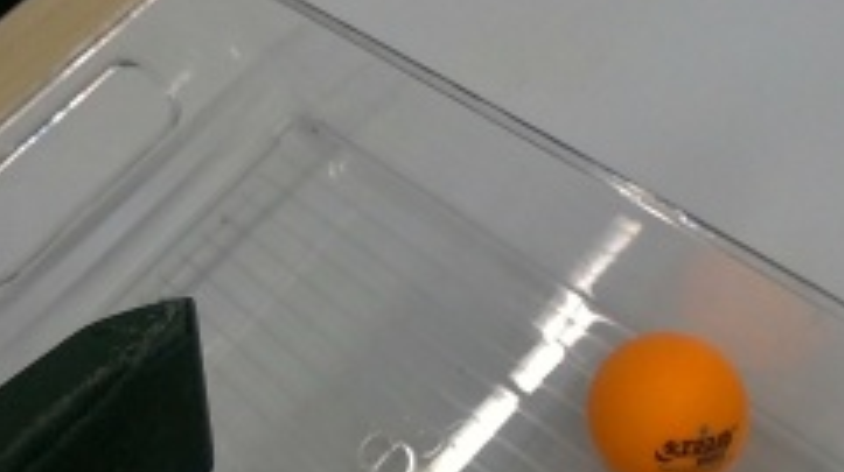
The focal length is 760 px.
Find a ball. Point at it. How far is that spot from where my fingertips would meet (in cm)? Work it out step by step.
Where the fingertips would meet: at (576, 326), depth ≈ 11.4 cm
Ball: at (670, 414), depth ≈ 17.7 cm
Ahead = object depth − fingertip depth = 17.7 − 11.4 = 6.3 cm
Right of the fingertips ≈ 2.7 cm
Down from the fingertips ≈ 2.5 cm
Straight-line distance = √(ahead² + right² + down²) = √(6.3² + 2.7² + 2.5²) = 7.3 cm
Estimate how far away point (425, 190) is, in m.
0.272
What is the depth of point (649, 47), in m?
0.285
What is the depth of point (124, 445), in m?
0.069
